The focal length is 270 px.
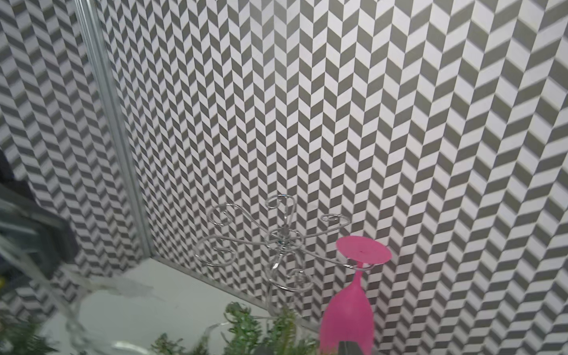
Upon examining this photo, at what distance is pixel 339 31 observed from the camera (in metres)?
0.425

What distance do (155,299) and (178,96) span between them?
0.503m

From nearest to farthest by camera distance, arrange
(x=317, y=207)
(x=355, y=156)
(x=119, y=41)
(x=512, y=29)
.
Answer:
(x=512, y=29) → (x=355, y=156) → (x=317, y=207) → (x=119, y=41)

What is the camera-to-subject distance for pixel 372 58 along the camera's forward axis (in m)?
0.412

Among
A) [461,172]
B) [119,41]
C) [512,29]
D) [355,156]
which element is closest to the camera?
[512,29]

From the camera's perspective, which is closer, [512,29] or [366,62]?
[512,29]

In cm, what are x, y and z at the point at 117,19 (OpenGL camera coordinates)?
(-38.8, 33.7, -64.1)

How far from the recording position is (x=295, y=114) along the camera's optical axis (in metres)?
0.495

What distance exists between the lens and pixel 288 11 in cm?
45.4

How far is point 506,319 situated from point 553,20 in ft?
1.285

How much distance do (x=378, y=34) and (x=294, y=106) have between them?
16.2 cm

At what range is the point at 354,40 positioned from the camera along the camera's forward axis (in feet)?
1.371

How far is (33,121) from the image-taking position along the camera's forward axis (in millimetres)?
607

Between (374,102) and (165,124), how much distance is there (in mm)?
498

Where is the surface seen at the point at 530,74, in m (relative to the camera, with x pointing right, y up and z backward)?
(0.291, 0.112, -0.334)

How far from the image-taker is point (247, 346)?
214 mm

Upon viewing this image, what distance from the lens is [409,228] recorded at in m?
0.451

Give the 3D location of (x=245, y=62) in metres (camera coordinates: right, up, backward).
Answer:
(-0.072, 0.197, -0.515)

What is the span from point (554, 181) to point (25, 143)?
966 mm

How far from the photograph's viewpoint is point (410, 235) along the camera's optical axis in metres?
0.453

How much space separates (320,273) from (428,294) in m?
0.204

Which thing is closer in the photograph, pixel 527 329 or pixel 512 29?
pixel 512 29
